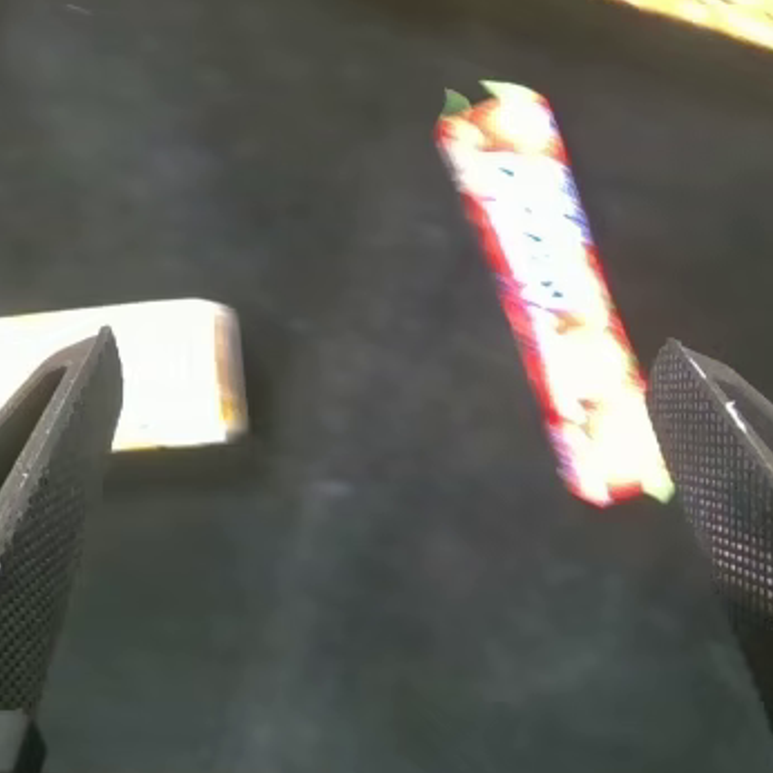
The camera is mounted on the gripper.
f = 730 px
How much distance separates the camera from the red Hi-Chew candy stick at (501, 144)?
21.4 centimetres, roughly.
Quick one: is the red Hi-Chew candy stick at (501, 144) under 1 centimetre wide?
Nope.
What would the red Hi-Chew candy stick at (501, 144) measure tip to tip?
close to 12.7 centimetres
